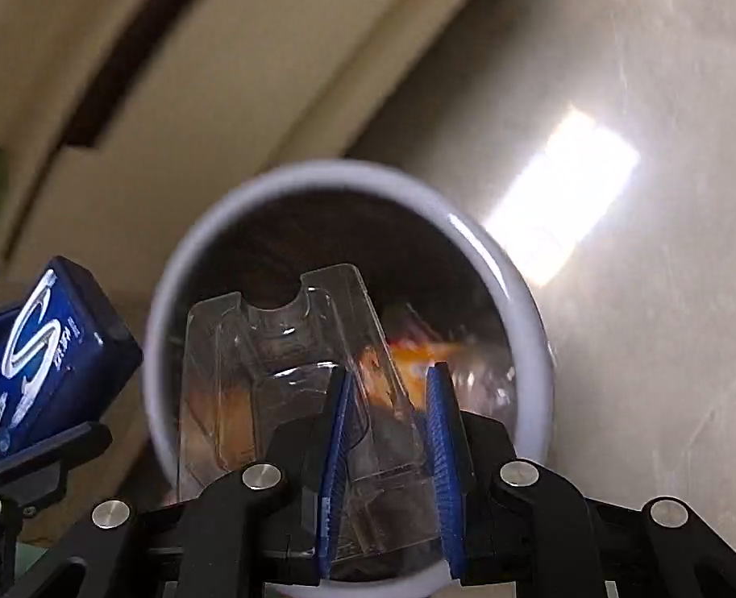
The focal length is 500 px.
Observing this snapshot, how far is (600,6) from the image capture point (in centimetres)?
42.3

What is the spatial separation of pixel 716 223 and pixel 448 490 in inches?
16.93

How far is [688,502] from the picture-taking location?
35.7 centimetres

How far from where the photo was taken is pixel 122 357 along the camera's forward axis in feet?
0.450

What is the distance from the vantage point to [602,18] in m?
0.422

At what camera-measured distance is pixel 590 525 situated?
0.063 metres

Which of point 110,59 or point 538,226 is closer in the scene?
point 110,59

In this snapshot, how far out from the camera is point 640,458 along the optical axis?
38.2 centimetres

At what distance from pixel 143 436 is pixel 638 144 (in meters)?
0.641

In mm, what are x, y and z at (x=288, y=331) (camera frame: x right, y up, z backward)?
(-24, -10, -149)

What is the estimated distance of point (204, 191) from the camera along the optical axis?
40.9cm

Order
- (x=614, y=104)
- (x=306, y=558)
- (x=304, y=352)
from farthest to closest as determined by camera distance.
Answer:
(x=614, y=104) > (x=304, y=352) > (x=306, y=558)

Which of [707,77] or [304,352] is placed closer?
[304,352]

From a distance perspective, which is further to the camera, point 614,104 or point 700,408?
point 614,104

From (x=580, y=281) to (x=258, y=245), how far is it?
0.287 metres

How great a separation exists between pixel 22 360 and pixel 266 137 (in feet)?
1.072

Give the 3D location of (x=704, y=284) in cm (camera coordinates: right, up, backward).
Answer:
(30.0, 0.8, -36.9)

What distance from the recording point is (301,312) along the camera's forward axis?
153 millimetres

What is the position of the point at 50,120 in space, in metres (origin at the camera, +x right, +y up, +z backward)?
(-0.212, 0.113, -0.263)

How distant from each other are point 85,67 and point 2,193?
10.4 cm

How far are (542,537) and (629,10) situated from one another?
54.8 cm

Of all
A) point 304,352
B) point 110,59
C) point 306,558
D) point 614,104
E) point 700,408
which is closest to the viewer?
point 306,558

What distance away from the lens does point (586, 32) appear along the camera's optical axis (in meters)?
0.430
